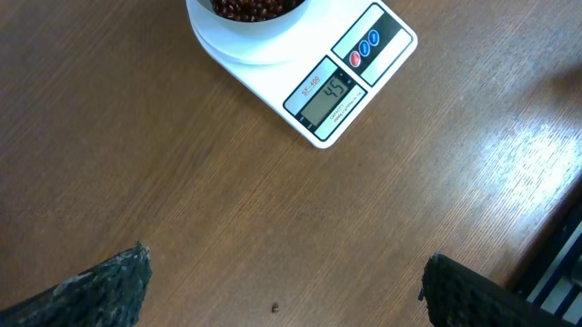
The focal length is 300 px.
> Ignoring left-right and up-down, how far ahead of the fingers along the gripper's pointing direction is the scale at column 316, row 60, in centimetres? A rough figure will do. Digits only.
23
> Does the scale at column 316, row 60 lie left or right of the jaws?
right
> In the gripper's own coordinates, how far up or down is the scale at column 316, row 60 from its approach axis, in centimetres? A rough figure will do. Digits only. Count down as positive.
-4
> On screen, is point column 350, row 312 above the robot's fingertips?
no
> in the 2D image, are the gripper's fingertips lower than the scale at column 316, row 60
yes
